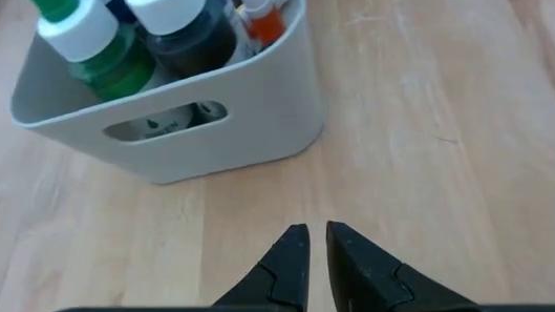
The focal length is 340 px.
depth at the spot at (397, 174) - 17 cm
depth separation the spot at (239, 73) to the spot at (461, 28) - 7 cm
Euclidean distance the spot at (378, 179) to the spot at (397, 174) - 1 cm
